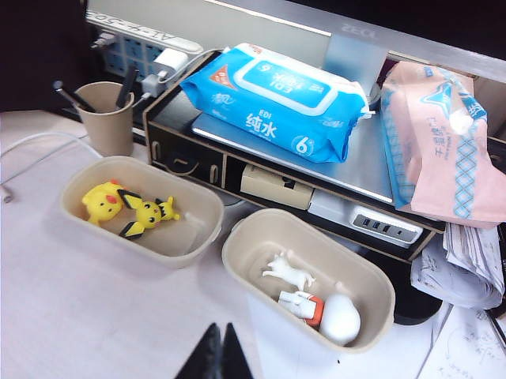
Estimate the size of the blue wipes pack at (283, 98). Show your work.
Real size ≈ 18.8 cm
Edge pixels: (208, 64), (351, 129)
Apparent size = √((351 − 208)² + (129 − 64)²) = 157 px
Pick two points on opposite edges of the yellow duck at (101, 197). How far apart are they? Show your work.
Real size ≈ 4.3 cm
Edge pixels: (96, 186), (112, 217)
Apparent size = √((112 − 96)² + (217 − 186)²) = 35 px
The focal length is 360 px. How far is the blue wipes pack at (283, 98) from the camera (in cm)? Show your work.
Depth = focal length × real size / apparent size = 360 × 18.8 / 157 = 43.1 cm
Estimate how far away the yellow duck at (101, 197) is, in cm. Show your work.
Depth = focal length × real size / apparent size = 360 × 4.3 / 35 = 44.2 cm
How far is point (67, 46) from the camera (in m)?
0.45
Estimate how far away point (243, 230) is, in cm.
42.5
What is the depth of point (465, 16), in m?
0.34
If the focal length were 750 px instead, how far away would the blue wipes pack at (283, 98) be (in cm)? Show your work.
Depth = focal length × real size / apparent size = 750 × 18.8 / 157 = 89.8 cm
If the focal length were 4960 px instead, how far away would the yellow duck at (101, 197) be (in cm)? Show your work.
Depth = focal length × real size / apparent size = 4960 × 4.3 / 35 = 609.4 cm
